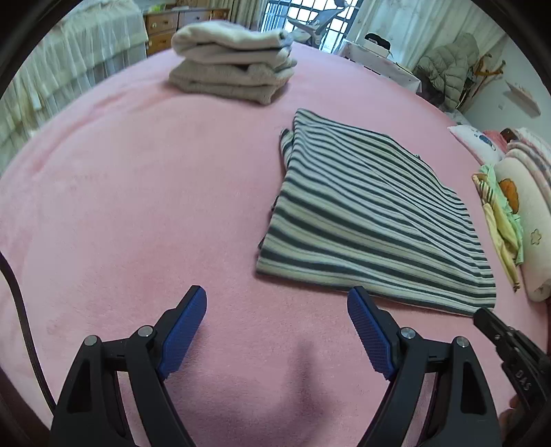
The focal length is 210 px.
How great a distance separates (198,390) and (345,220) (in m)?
0.204

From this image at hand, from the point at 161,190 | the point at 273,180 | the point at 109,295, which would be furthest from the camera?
the point at 273,180

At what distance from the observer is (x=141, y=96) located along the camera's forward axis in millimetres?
278

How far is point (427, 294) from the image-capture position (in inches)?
7.99

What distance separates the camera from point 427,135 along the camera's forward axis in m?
0.544

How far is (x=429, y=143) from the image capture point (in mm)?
507

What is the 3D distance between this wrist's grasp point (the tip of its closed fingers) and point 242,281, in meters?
0.051

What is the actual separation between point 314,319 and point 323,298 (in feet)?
0.071

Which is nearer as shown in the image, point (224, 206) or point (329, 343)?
point (329, 343)

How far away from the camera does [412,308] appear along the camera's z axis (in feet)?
0.647

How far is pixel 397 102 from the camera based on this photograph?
2.131 ft

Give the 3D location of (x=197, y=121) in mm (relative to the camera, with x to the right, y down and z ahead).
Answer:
(-115, -166, 273)

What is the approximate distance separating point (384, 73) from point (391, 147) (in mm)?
1469

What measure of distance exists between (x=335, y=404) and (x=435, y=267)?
8.37 inches

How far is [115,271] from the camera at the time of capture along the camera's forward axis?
0.144 meters

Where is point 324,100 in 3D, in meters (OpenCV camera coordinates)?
(0.116, -0.308, 0.416)

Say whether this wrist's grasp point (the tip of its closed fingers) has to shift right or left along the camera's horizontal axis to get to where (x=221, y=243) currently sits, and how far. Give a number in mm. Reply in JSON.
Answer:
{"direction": "left", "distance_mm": 47}

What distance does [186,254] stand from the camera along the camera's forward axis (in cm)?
17.3

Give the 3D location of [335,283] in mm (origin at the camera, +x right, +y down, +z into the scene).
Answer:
(56, 47, 184)

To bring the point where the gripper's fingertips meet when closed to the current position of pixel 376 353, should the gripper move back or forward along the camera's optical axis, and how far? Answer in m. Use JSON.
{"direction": "back", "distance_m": 0.059}

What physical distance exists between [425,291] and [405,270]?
1.77 inches

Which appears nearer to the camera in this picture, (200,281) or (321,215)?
(200,281)

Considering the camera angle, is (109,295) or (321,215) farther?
(321,215)

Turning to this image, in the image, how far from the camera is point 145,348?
0.061 metres

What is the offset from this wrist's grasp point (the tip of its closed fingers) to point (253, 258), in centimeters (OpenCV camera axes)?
(-1.9, -1.2, 5.7)

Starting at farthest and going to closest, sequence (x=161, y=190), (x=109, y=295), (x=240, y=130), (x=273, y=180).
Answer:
1. (x=240, y=130)
2. (x=273, y=180)
3. (x=161, y=190)
4. (x=109, y=295)

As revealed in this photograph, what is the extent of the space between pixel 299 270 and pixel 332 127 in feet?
0.877
